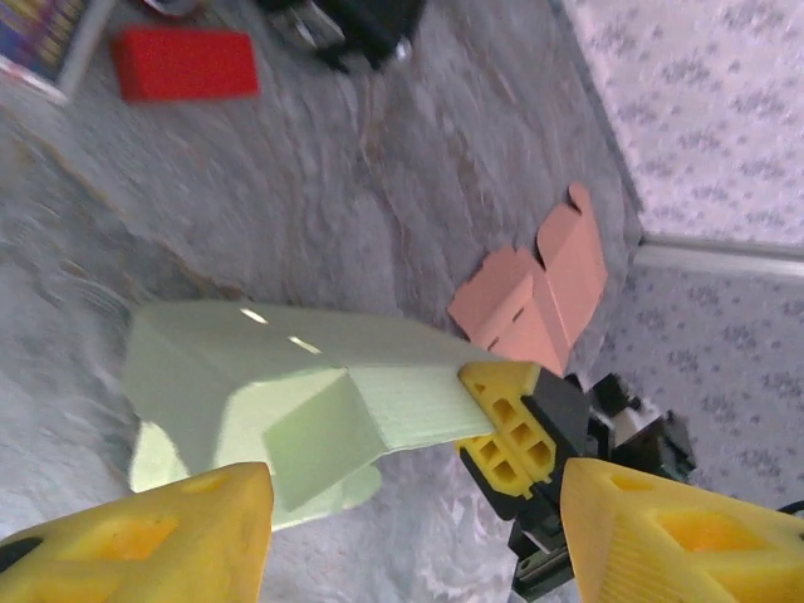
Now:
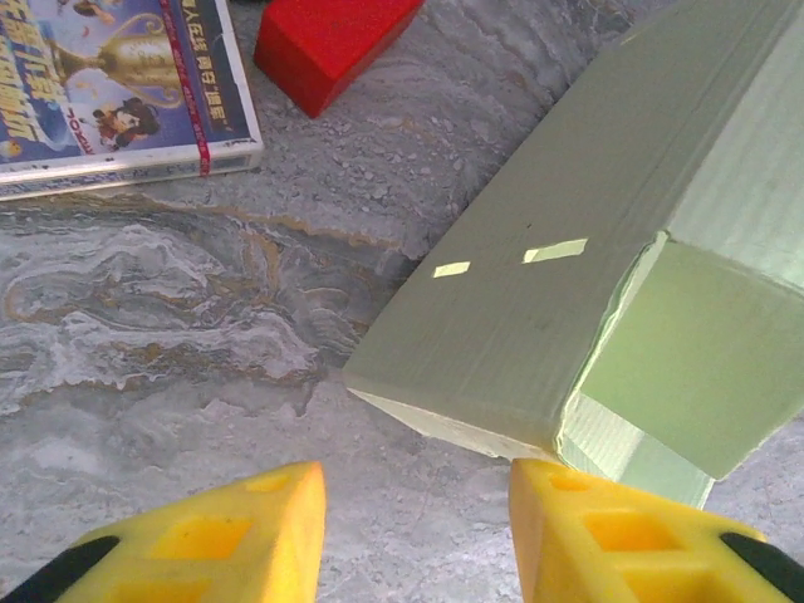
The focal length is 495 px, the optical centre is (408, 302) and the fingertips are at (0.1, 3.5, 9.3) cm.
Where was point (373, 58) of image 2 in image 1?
[194, 99]
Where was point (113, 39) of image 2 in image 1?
out of view
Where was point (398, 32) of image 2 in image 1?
[222, 97]
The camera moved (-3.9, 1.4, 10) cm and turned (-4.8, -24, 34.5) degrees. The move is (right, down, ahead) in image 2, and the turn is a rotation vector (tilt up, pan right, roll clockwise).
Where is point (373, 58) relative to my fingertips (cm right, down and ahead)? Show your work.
Match in image 1: (194, 99)
Lens distortion: small
Corrected for the turn = (194, 99) rotated by (4.8, 24, -34.5) degrees = (321, 166)
Parallax in y = 166 - 58 = 108 px
Pixels from centre = 166 - 302 = -136 px
Depth = (focal length * move down - pixels from centre * move ahead) / parallax = (495 * 1.4 - (-136) * 10) / 108 = (693 - (-1360)) / 108 = 2053 / 108 = 19.0 cm
Right of the camera = (x - centre x) * depth / focal length = (373 - 408) * 19.0 / 495 = -1.3 cm
Down from the camera = (y - centre y) * depth / focal length = (58 - 302) * 19.0 / 495 = -9.4 cm
Offset = (right, down, depth) - fingertips = (-1.3, -9.4, 19.0) - (0.1, 3.5, 9.3) = (-1.4, -12.9, 9.7) cm
Would closing now pinch that exact spot? no
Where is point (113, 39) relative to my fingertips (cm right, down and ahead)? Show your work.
Match in image 1: out of view, so can't triangulate
Depth ~ 14.1 cm
Right of the camera = (x - centre x) * depth / focal length = (113 - 408) * 14.1 / 495 = -8.4 cm
Down from the camera = (y - centre y) * depth / focal length = (39 - 302) * 14.1 / 495 = -7.5 cm
Offset = (right, down, depth) - fingertips = (-8.4, -7.5, 14.1) - (0.1, 3.5, 9.3) = (-8.5, -11.0, 4.8) cm
Would closing now pinch that exact spot? no
